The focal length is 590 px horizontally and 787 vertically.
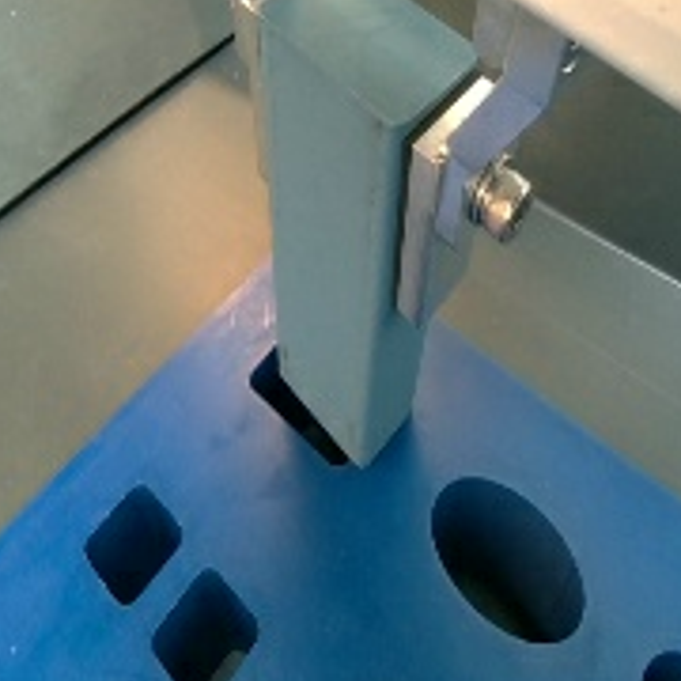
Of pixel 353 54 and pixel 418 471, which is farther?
pixel 418 471

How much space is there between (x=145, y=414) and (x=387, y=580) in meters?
0.090

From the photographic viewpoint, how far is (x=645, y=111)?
275mm

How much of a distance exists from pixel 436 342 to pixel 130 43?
27.4 cm

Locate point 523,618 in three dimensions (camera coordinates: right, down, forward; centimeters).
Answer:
(6.3, 7.2, 20.5)

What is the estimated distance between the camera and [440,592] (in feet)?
0.543

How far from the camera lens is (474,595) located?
0.211 metres

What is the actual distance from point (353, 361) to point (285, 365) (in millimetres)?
39

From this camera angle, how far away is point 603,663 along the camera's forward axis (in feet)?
0.509

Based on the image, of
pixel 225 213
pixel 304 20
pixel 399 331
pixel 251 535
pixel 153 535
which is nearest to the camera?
pixel 304 20

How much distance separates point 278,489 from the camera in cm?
18.2

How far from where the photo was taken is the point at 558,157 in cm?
30.6

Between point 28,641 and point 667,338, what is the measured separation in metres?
0.269

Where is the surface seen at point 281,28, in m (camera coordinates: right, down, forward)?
(-0.012, -0.046, 0.116)

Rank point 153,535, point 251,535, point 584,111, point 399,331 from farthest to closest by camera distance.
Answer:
point 584,111 → point 153,535 → point 251,535 → point 399,331

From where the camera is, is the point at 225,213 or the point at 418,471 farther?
the point at 225,213

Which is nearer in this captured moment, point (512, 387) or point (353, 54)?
point (353, 54)

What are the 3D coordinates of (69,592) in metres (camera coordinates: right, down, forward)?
(-0.078, 0.054, 0.168)

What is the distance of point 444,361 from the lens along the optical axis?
0.206 meters

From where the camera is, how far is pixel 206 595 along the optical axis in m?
0.175

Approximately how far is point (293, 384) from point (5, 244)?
0.217 meters

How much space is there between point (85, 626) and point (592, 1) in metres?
0.164

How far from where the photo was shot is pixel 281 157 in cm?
13.4
